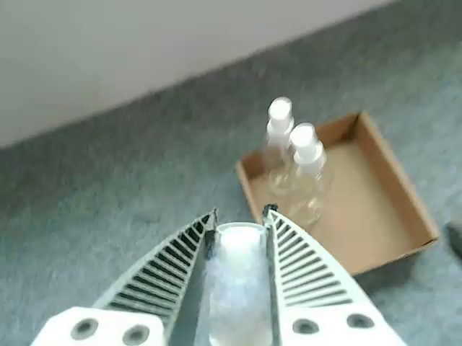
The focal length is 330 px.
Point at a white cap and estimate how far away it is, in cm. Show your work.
Position in the image: (304, 138)
Opposite edges: (297, 126), (314, 155)
Span in pixels = sqrt((314 - 297)^2 + (155 - 126)^2) = 34 px
Actual span: about 2.8 cm
Depth = focal length * actual span / span in pixels = 330 * 2.8 / 34 = 27.2 cm
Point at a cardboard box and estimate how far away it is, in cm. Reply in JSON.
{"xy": [374, 223], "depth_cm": 35.9}
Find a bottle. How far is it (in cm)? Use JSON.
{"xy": [278, 153], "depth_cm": 31.3}
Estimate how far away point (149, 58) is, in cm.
44.4
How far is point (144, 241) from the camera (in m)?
0.40
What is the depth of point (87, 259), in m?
0.40
